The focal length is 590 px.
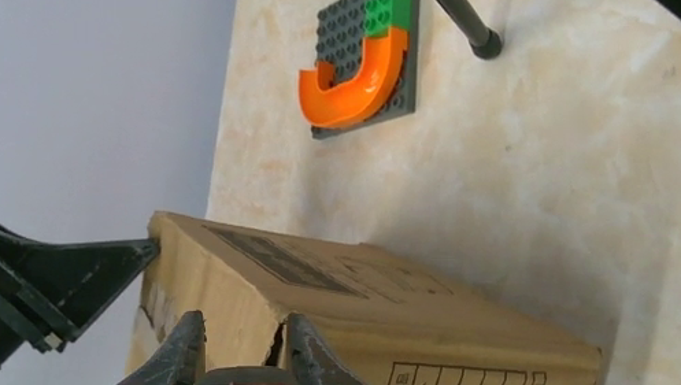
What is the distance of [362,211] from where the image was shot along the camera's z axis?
20.40 inches

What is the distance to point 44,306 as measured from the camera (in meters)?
0.356

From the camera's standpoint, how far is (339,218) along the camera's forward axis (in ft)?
1.789

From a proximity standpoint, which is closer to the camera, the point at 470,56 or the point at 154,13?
the point at 470,56

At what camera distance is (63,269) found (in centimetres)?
37.1

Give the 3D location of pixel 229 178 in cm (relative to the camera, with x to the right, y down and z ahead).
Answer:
(-14.0, -1.6, 73.2)

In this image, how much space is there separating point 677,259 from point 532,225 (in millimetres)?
86

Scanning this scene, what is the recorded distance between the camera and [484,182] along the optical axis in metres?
0.422

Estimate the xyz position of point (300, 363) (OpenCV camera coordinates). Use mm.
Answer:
(-8, 34, 115)

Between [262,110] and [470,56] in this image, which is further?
[262,110]

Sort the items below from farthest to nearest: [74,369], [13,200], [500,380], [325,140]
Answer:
[74,369] > [13,200] > [325,140] > [500,380]

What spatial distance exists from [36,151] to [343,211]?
0.408 m

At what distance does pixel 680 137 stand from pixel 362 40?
27.7cm

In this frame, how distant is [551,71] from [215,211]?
1.539ft

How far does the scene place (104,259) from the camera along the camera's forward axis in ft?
1.261

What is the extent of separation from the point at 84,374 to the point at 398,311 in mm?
629

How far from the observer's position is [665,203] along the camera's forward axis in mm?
328

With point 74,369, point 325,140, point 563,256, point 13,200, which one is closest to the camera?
point 563,256

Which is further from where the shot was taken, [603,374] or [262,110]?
[262,110]

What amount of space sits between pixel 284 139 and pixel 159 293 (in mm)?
292

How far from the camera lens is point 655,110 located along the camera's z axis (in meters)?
0.340

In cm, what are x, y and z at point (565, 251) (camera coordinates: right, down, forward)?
(13.1, 3.6, 36.7)

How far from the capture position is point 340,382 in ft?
0.326
